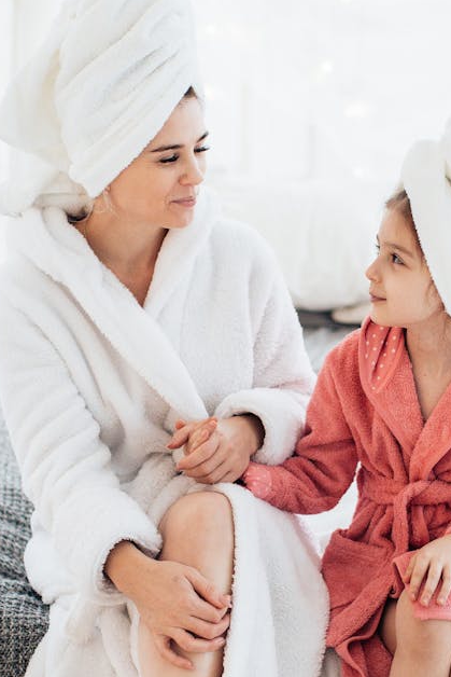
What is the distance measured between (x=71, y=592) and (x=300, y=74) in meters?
2.07

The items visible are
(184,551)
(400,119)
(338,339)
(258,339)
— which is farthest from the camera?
(400,119)

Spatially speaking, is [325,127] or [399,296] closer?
[399,296]

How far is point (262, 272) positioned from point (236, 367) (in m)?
0.14

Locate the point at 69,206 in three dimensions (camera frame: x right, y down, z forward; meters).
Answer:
(-0.20, -0.17, 1.73)

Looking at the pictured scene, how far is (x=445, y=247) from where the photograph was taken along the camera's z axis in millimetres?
1535

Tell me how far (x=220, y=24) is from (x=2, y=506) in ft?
5.69

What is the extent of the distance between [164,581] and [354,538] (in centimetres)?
34

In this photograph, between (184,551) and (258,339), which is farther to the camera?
(258,339)

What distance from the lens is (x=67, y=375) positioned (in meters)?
1.67

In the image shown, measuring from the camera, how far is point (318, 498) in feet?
5.50

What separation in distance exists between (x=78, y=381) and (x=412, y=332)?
0.42 metres

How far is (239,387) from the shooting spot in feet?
5.79

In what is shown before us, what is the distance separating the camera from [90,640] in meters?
1.57

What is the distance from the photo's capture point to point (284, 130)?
3.70 meters

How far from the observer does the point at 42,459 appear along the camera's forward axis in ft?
5.30

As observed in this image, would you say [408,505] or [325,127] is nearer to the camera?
[408,505]

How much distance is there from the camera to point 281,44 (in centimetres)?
338

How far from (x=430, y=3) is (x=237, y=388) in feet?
6.17

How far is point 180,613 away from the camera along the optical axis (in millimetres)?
1435

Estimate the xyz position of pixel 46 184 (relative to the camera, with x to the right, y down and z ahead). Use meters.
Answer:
(-0.22, -0.19, 1.69)

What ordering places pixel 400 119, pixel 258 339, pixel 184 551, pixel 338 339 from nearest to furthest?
pixel 184 551
pixel 258 339
pixel 338 339
pixel 400 119

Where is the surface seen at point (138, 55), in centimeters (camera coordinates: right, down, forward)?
(-10, -32, 154)
